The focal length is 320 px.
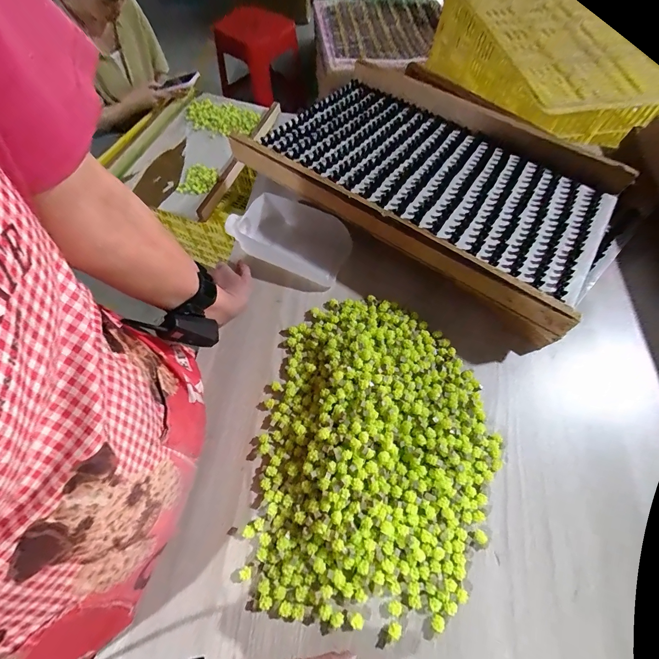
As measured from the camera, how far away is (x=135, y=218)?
0.290 meters

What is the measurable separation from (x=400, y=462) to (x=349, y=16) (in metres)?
1.528

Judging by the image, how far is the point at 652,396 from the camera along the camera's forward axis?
18.65 inches

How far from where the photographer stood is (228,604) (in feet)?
1.160

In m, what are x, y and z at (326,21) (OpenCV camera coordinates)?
(-0.011, -1.088, 1.144)

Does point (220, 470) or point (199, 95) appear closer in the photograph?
point (220, 470)

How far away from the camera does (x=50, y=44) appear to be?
7.93 inches

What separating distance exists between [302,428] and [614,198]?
0.704 metres

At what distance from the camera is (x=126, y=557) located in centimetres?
27.1

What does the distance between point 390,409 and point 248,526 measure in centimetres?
21.9

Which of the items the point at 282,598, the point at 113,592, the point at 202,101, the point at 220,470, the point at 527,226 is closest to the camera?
the point at 113,592

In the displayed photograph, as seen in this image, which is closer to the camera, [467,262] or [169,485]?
[169,485]

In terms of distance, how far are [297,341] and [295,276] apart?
0.123m

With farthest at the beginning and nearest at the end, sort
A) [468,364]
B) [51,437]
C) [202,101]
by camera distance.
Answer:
[202,101], [468,364], [51,437]

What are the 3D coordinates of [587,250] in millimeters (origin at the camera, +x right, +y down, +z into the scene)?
(414, -127, 521)

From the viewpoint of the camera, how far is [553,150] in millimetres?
606

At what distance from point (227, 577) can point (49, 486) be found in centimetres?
24.8

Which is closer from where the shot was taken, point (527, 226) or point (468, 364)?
point (468, 364)

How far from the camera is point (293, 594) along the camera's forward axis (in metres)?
0.353

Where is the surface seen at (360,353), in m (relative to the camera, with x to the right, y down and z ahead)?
(0.043, 0.032, 0.444)

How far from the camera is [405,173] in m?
0.579

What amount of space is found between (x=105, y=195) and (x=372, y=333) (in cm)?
34.9

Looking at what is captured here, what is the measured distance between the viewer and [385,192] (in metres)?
0.556
